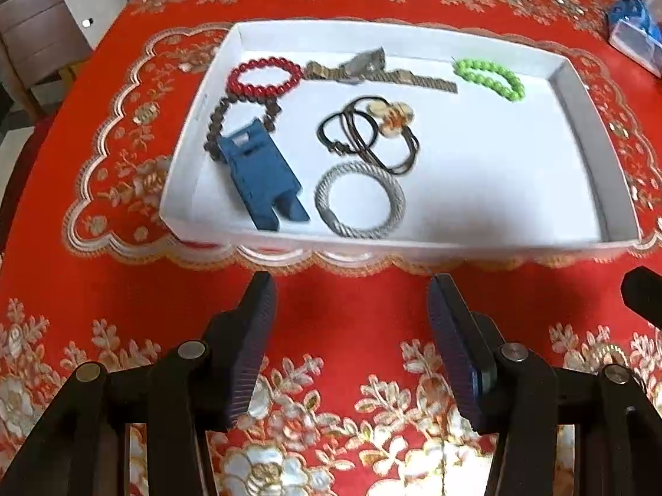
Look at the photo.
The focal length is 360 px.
Query: In the camera image, which way should you move to go from the flower charm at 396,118 toward the blue clip, left or right?
Result: Left
Query: Counting the blue clip and the flower charm, how many lie further left in the image than the flower charm: one or none?
Result: One
Query: If you rescaled a life-size picture of the blue clip to the real size of the white tray at 504,179, would it get bigger?
Result: Yes
Query: Centered and lined up on top of the white tray at 504,179, would the blue clip extend past both ends of it?
Result: No
Query: To look directly at the white tray at 504,179, should a person facing the camera head-on turn left or right?
Result: Left
